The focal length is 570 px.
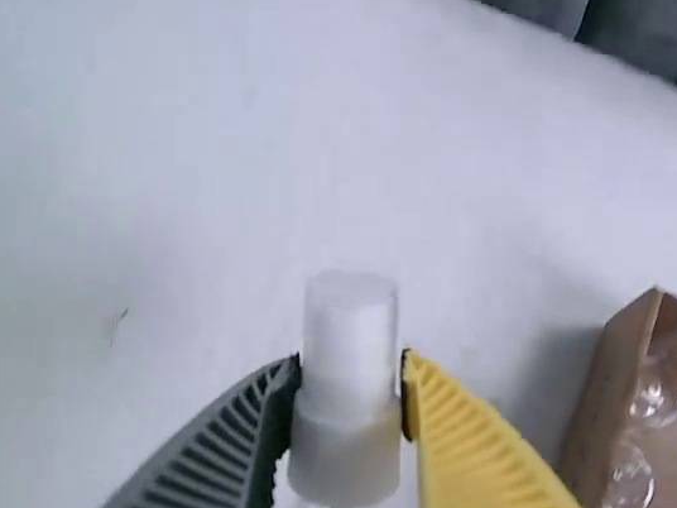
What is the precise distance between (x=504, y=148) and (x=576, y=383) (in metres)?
0.158

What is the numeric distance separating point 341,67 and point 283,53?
4.0cm

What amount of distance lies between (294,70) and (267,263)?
0.144 m

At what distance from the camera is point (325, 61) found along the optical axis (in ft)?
1.281

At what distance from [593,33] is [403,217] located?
233 mm

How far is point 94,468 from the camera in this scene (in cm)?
26.0

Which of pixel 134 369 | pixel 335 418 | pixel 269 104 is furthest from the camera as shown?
pixel 269 104

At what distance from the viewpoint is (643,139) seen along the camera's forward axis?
1.303ft

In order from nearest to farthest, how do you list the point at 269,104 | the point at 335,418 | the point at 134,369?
the point at 335,418, the point at 134,369, the point at 269,104

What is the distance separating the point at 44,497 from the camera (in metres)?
0.252

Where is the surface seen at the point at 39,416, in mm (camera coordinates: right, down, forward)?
(-136, 74, 267)

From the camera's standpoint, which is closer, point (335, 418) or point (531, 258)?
point (335, 418)

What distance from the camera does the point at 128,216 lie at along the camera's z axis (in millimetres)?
319

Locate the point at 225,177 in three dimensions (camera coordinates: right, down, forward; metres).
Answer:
(-0.066, -0.045, 0.339)

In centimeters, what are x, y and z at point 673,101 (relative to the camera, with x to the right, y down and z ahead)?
(25.0, -11.4, 41.8)

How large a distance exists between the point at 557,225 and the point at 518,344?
8.8 cm

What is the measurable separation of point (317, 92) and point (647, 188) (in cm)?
23.0

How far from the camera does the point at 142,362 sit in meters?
0.284

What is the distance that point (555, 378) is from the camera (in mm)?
308

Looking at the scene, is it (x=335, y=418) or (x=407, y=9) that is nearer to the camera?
(x=335, y=418)

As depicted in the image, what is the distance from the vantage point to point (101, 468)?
26.0cm

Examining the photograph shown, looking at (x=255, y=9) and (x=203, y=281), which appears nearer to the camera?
(x=203, y=281)

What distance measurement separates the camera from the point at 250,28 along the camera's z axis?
0.394 m
